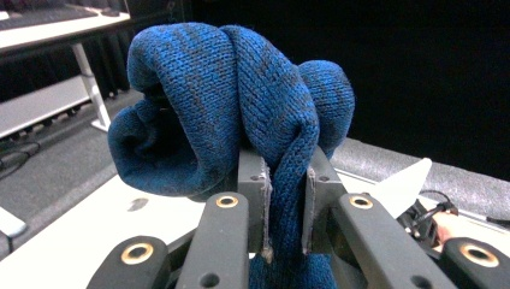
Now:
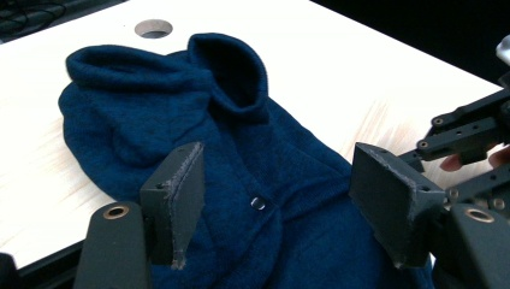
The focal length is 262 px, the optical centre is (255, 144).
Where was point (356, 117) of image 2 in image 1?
hidden
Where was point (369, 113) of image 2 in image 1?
hidden
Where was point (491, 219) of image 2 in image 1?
on the gripper
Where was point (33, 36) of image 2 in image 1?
[45, 232]
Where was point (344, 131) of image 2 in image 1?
hidden
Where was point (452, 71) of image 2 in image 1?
[354, 183]
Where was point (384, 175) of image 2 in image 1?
on the gripper
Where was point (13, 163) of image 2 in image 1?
out of view
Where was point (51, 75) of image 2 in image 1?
[64, 265]
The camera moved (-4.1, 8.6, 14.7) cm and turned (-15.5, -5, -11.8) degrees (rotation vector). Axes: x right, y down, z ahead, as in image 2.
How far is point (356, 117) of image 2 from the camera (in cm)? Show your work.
Match in image 1: hidden, so can't triangulate
Depth ≈ 29.2 cm
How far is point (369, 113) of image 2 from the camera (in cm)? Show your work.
Match in image 1: hidden, so can't triangulate
Depth ≈ 29.8 cm
